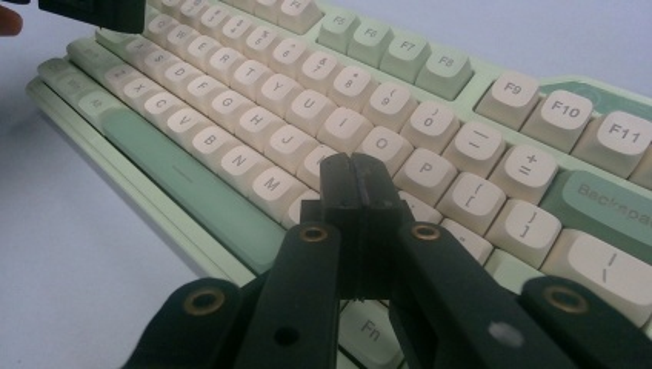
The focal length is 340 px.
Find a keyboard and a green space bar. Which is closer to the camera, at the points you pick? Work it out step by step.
Keyboard: pixel (206, 105), depth ≈ 15.5 cm
Green space bar: pixel (234, 220), depth ≈ 12.4 cm
Comparison: 12.4 < 15.5
Closer: green space bar
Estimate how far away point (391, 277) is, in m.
0.079
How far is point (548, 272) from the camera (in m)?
0.102
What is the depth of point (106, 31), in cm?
19.2
